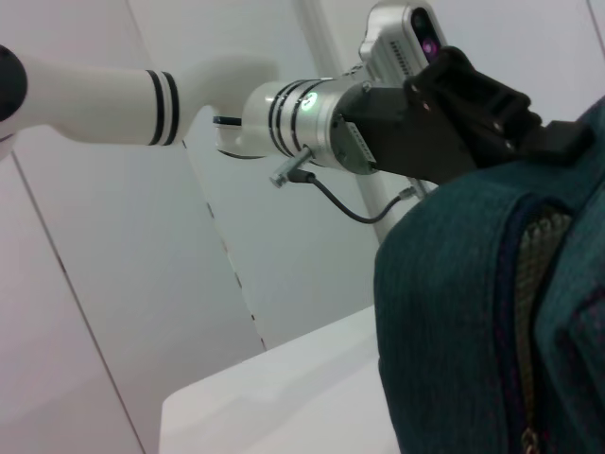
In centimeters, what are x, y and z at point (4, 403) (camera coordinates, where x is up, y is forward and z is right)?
(-39.7, 131.2, -69.2)

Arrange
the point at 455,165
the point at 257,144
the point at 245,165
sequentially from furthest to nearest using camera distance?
the point at 245,165
the point at 257,144
the point at 455,165

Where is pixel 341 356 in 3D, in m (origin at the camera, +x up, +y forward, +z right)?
(-0.141, 0.636, 0.037)

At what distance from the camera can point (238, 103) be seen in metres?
0.467

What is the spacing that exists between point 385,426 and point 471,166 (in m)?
0.246

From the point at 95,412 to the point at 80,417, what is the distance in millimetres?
35

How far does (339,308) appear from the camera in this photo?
1318 mm

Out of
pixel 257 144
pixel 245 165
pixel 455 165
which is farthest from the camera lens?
pixel 245 165

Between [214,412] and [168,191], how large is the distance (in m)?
0.806

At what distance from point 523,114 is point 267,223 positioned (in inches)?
41.29

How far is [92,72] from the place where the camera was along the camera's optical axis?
425mm

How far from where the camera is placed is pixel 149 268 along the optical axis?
1.324 meters

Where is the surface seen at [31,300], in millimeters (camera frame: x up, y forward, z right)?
(-161, 1300, -623)

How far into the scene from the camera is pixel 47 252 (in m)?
1.299

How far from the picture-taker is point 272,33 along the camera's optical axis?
1.216 m

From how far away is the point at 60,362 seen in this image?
4.319ft

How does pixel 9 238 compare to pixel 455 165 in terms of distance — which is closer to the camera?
pixel 455 165

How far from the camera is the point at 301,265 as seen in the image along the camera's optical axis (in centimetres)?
131.1

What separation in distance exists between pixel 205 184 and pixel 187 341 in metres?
0.370

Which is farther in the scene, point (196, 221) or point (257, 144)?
point (196, 221)

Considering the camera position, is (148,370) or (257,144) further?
(148,370)

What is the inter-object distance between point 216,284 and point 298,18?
0.618m

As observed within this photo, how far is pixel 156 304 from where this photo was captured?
1330mm
